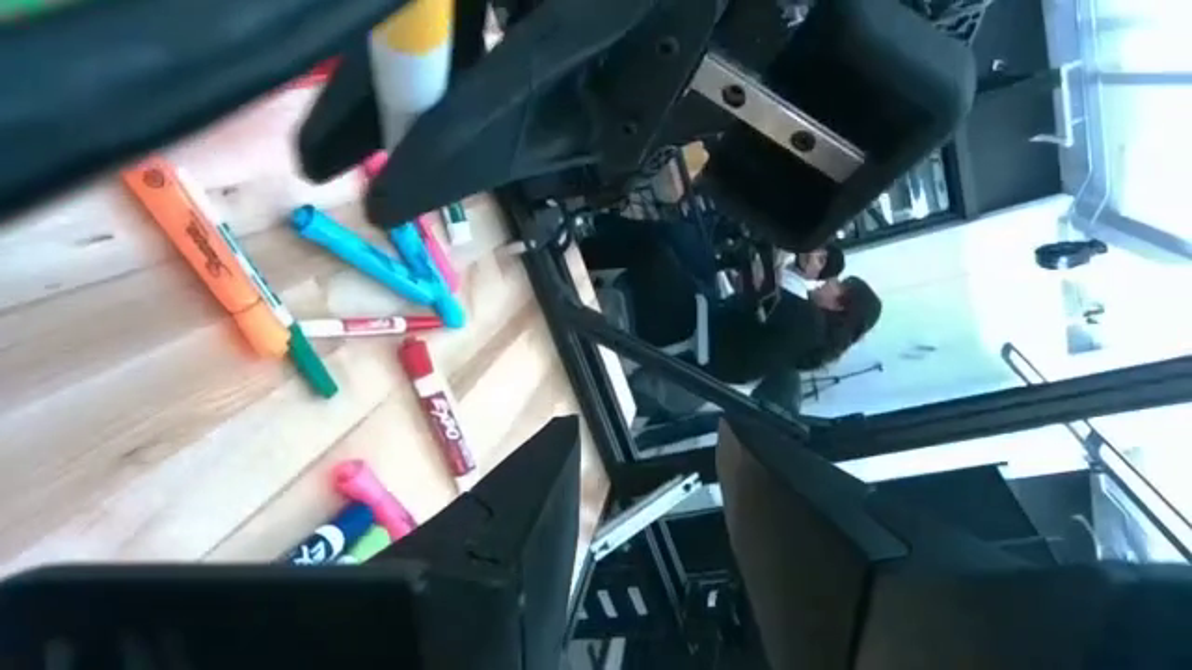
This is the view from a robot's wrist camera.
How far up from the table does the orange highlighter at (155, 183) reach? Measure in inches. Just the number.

0.7

